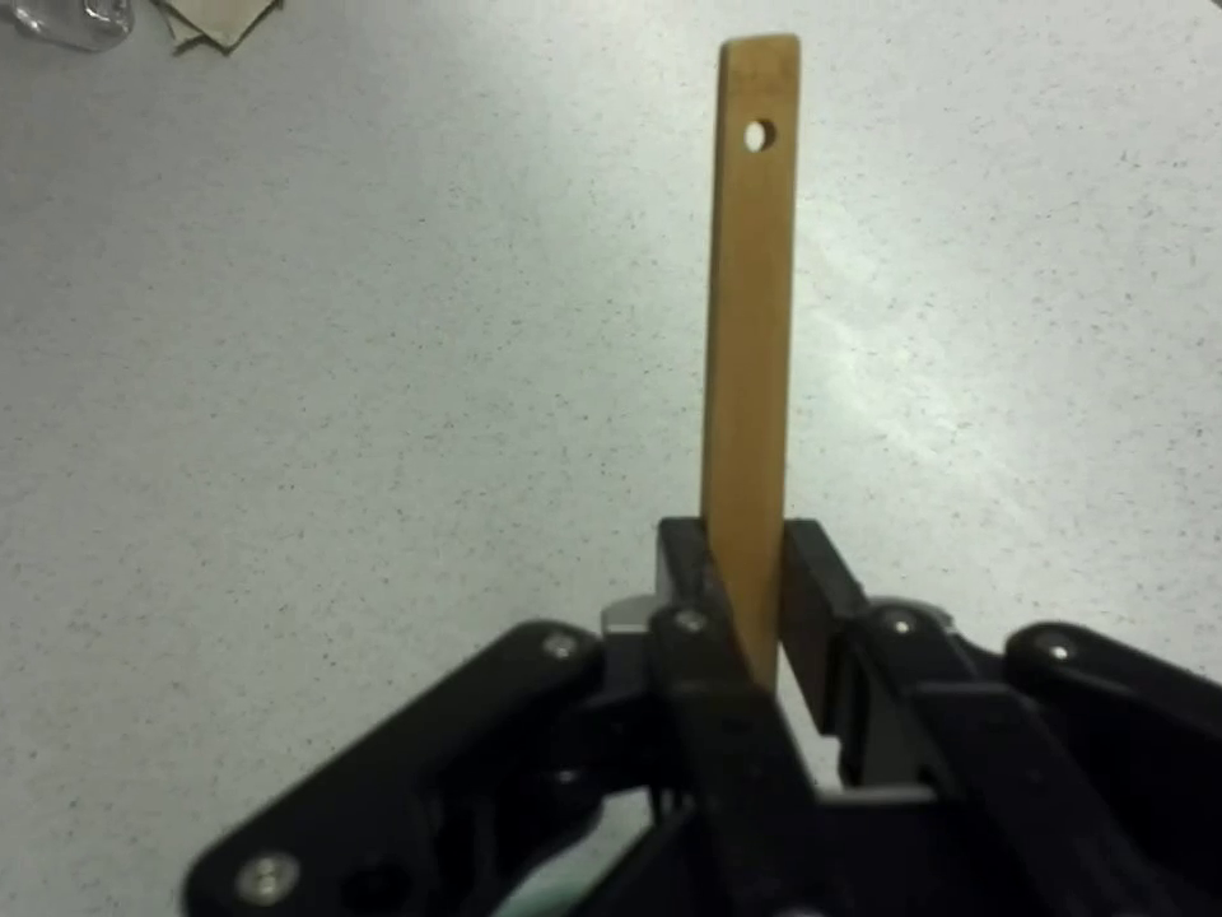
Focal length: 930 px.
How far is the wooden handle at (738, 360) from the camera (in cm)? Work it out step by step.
Real span ~ 1.3 cm
Edges: (708, 359), (788, 362)
Apparent span = sqrt((788 - 708)**2 + (362 - 359)**2) = 80 px
Depth = focal length * real span / apparent span = 930 * 1.3 / 80 = 15.1 cm
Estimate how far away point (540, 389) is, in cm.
36.8
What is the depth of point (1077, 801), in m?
0.09
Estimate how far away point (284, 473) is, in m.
0.38
